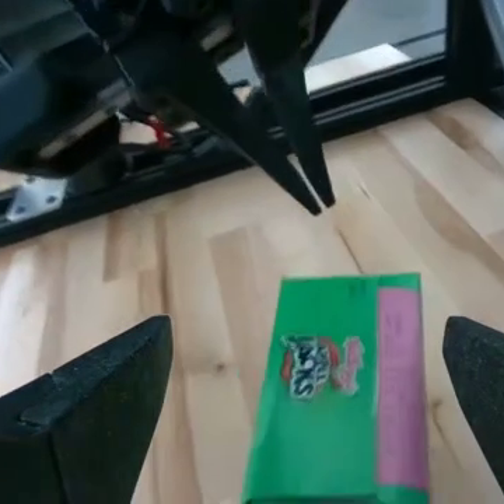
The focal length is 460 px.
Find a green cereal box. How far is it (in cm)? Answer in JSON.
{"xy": [340, 445], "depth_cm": 10.0}
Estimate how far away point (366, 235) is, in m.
0.33
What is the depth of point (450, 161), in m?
0.37
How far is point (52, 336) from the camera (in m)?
0.32
